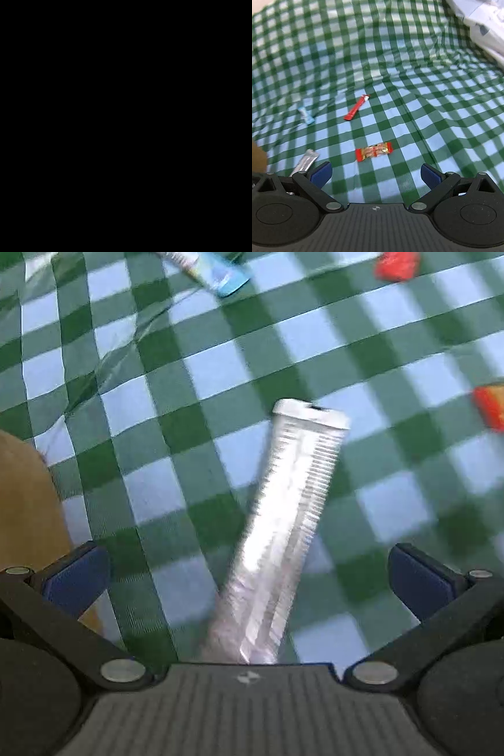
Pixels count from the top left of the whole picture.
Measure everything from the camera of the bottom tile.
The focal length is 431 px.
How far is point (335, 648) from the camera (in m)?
0.189
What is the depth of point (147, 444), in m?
0.239
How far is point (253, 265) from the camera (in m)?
0.272
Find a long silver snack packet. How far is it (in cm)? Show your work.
Position in the image: (284, 524)
Opposite edges: (245, 528), (309, 547)
Apparent size = sqrt((309 - 245)^2 + (547 - 528)^2) = 67 px
Real size: about 3.4 cm
Depth = focal length * real size / apparent size = 431 * 3.4 / 67 = 21.9 cm
